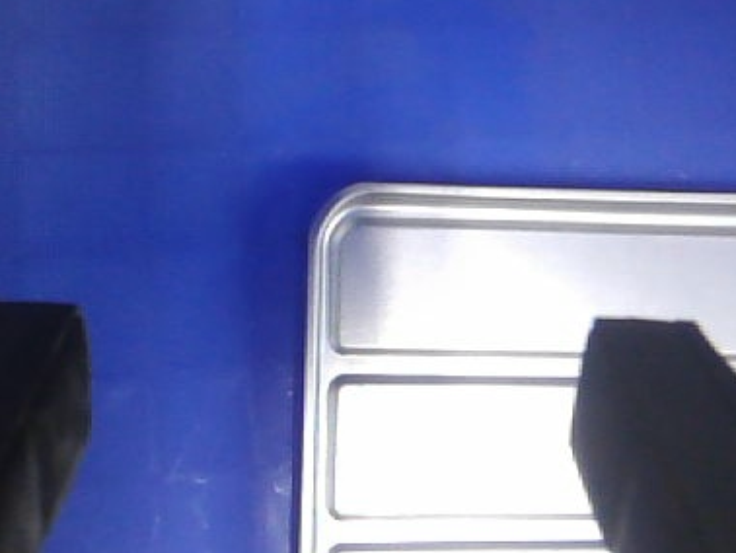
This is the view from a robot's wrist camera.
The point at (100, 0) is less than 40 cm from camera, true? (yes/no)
yes
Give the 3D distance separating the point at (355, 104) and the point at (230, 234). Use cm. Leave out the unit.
4.9
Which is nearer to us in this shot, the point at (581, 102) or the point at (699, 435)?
point at (699, 435)
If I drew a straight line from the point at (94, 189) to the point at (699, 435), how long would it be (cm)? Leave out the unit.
19.2
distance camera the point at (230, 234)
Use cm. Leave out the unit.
25.6
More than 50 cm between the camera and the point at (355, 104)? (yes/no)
no
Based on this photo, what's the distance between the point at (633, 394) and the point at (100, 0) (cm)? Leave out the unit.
20.0
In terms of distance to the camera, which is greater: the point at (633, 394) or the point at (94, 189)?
point at (94, 189)
